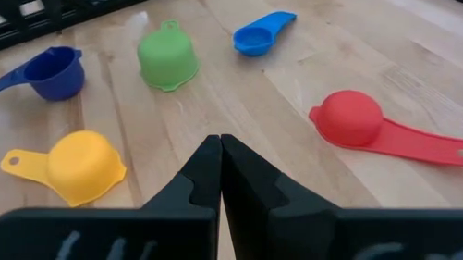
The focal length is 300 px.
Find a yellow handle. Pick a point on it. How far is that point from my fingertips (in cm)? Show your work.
Where the fingertips would meet: at (218, 146), depth ≈ 10.9 cm
Yellow handle: at (24, 163), depth ≈ 33.3 cm
Ahead = object depth - fingertip depth = 33.3 - 10.9 = 22.4 cm
Right of the fingertips ≈ -19.5 cm
Down from the fingertips ≈ 5.7 cm
Straight-line distance = √(ahead² + right² + down²) = √(22.4² + (-19.5)² + 5.7²) = 30.2 cm
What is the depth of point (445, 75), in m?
0.324
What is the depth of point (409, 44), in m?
0.367
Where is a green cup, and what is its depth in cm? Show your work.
Pixel: (167, 59)
Edges: (142, 76), (191, 39)
Size in pixels = √((191 - 142)² + (76 - 39)²) = 61 px
Real size ≈ 8.0 cm
Distance from the camera = focal length × real size / size in pixels = 300 × 8.0 / 61 = 39.3 cm
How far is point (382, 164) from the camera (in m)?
0.267
